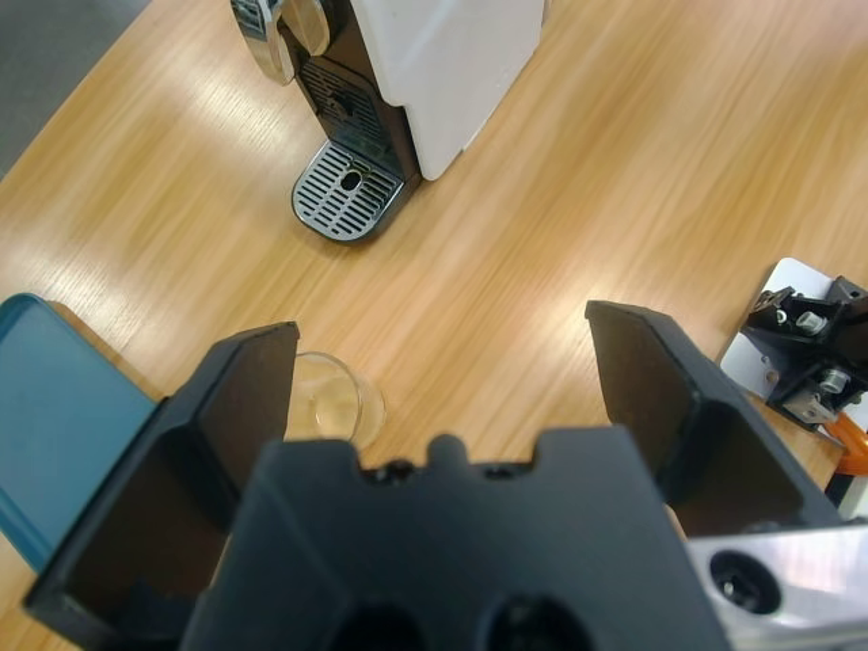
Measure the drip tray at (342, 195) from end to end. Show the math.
Real size ≈ 7.3 cm
Edge pixels: (321, 232), (365, 158)
Apparent size = √((365 - 321)² + (232 - 158)²) = 86 px
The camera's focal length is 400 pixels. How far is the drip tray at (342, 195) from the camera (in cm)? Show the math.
Depth = focal length × real size / apparent size = 400 × 7.3 / 86 = 34.0 cm
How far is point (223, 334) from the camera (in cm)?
35.5
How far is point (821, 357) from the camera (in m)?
0.265
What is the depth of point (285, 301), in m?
0.355
